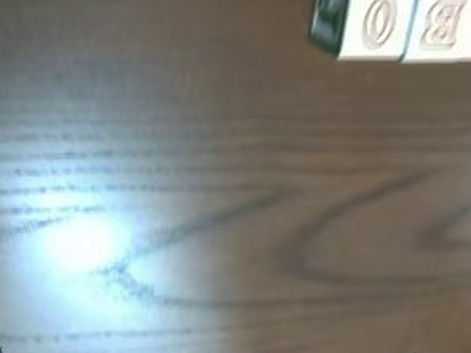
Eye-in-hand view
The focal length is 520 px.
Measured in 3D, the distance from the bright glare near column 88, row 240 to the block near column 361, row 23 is 15 cm.
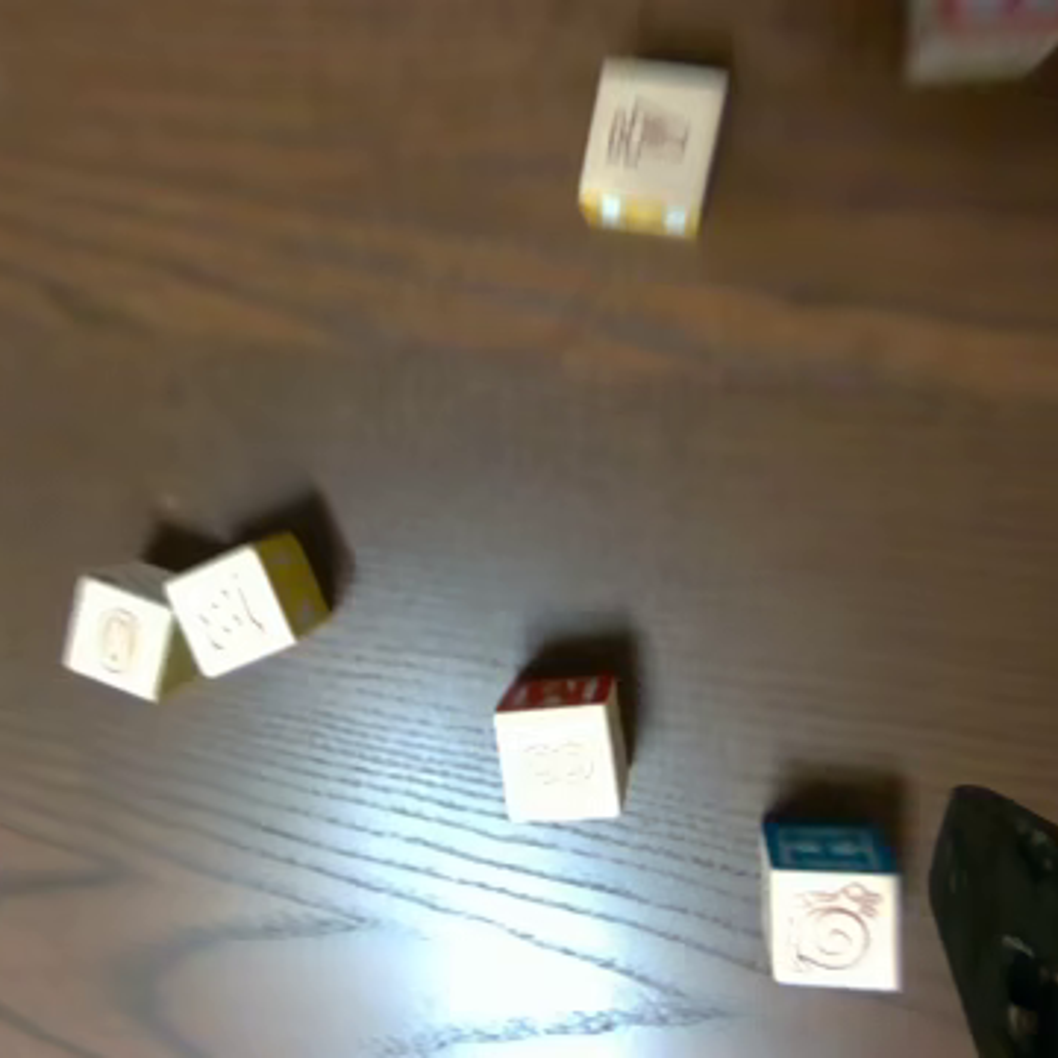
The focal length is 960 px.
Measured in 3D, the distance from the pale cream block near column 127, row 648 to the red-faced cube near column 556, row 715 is 13 cm.
